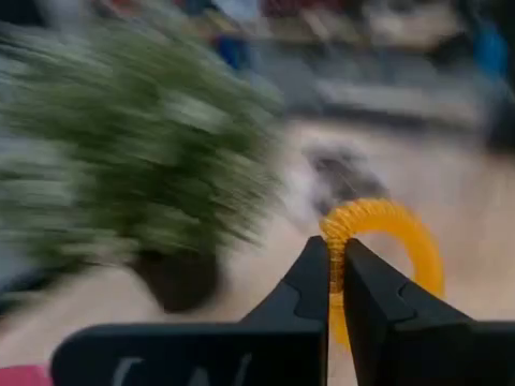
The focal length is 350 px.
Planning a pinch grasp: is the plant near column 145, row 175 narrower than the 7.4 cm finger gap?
no

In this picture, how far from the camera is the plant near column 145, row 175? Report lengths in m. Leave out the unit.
0.191

